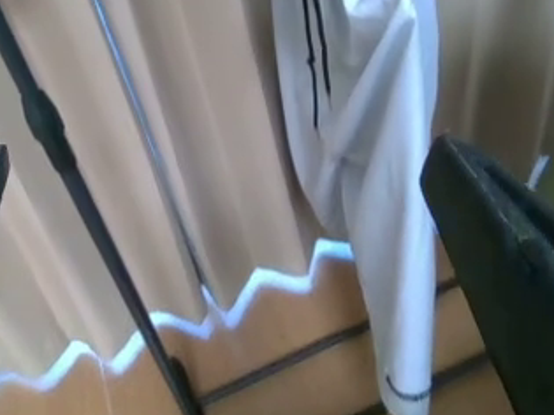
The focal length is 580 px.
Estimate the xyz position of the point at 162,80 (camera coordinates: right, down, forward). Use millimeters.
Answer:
(-174, -196, 851)

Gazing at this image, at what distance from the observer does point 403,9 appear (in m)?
0.409

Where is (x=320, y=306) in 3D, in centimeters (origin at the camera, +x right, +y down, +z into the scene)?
(9.0, 21.7, 129.4)

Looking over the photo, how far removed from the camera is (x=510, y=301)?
13.4 cm

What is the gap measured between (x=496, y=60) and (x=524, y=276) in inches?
40.82

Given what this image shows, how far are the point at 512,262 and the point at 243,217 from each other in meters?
1.017

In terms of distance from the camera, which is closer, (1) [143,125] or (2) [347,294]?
(1) [143,125]

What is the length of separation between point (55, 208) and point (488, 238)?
829mm

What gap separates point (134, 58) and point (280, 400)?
74.3cm

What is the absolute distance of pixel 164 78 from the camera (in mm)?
849

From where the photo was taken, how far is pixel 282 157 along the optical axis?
1053mm

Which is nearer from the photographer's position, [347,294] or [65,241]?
[65,241]

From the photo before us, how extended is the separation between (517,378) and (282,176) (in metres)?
0.956

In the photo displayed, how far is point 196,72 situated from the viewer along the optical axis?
87.2 centimetres

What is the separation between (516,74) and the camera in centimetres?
111.6

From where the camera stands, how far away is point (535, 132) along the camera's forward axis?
4.154ft

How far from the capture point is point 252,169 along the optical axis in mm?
1051

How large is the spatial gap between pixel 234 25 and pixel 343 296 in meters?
0.691

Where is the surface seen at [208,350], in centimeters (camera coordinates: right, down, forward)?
(-15.1, 31.2, 124.6)

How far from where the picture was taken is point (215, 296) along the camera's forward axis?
4.206 ft
